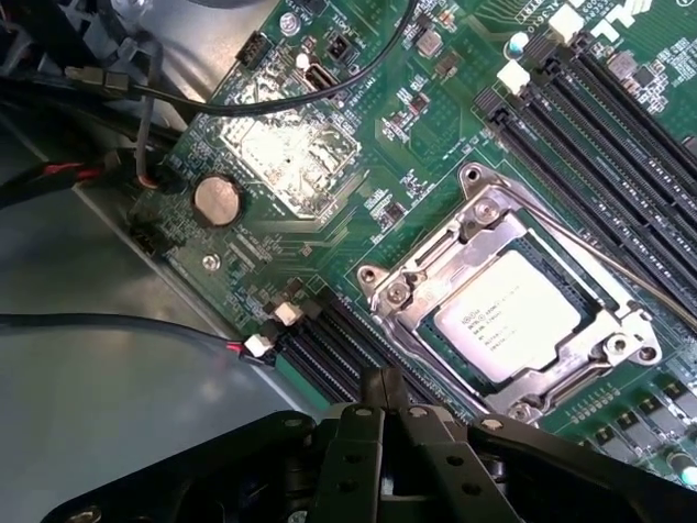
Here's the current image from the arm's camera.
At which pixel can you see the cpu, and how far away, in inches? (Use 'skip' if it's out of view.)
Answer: (508, 319), 6.4 inches
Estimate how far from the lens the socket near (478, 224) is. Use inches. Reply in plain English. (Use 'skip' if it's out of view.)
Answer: It's 6.4 inches away.
